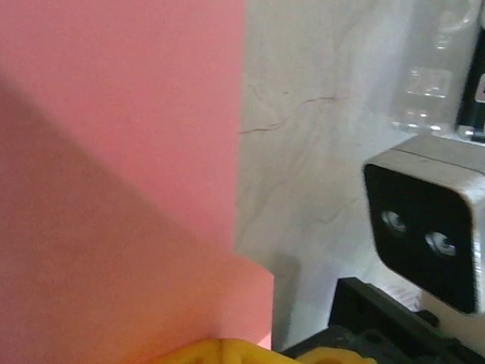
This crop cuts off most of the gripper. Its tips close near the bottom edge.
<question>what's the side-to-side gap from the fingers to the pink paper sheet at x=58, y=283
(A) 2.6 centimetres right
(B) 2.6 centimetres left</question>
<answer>B</answer>
